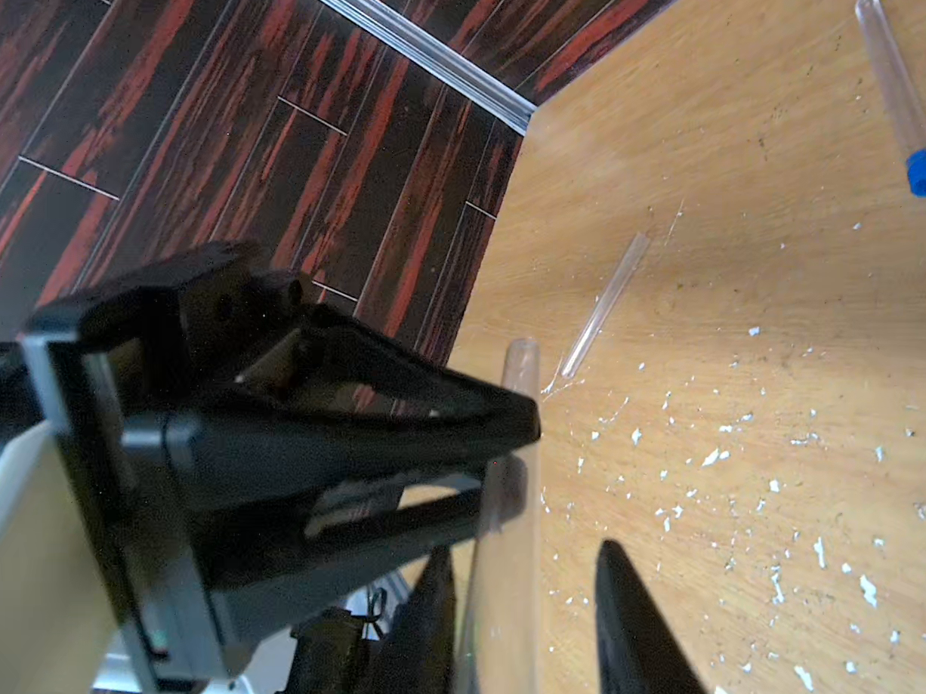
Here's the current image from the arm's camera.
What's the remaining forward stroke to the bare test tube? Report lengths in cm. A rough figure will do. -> 37 centimeters
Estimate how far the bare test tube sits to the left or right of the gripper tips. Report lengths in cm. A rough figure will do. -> right by 8 centimeters
